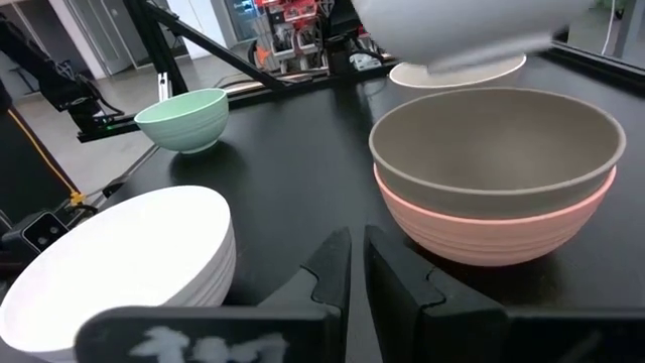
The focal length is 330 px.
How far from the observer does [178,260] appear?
0.940ft

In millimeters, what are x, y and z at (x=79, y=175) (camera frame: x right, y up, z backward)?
(-2145, 72, -2852)

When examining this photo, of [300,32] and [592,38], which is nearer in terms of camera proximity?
[300,32]

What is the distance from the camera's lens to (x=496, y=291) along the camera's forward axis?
0.223m

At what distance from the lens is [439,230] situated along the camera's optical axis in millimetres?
192

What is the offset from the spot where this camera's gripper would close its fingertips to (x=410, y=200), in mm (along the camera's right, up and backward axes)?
(42, 9, -88)

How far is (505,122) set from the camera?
26.4 centimetres

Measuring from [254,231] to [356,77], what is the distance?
18.26 inches

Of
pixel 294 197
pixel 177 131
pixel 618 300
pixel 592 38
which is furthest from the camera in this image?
pixel 592 38

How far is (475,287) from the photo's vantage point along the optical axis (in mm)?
230

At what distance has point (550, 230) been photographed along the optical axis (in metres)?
0.173

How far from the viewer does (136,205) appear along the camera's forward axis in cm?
28.8

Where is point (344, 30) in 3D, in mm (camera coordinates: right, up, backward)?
(41, 302, -642)

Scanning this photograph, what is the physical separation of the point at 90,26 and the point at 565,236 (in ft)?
20.383

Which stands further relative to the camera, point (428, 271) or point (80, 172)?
point (80, 172)

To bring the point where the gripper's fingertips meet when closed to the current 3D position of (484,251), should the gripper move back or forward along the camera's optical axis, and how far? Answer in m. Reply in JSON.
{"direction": "forward", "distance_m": 0.083}

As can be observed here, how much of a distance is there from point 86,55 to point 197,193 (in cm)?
601.1

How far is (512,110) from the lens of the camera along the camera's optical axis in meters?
0.258

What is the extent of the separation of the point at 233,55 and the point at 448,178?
1.853 feet

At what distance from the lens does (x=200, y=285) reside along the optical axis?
0.202 meters

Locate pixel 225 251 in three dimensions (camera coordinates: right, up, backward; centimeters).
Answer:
(-6.6, -4.6, -22.1)

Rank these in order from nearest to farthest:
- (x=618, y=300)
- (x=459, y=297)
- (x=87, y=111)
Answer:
(x=459, y=297)
(x=618, y=300)
(x=87, y=111)

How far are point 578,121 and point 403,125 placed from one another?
11.8 cm

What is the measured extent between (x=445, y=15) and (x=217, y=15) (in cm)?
531.7

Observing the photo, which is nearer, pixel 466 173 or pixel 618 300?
pixel 618 300

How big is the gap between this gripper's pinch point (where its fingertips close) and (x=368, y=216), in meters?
0.213

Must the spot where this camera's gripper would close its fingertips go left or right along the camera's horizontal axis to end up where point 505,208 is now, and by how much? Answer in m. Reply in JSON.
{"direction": "right", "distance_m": 0.084}
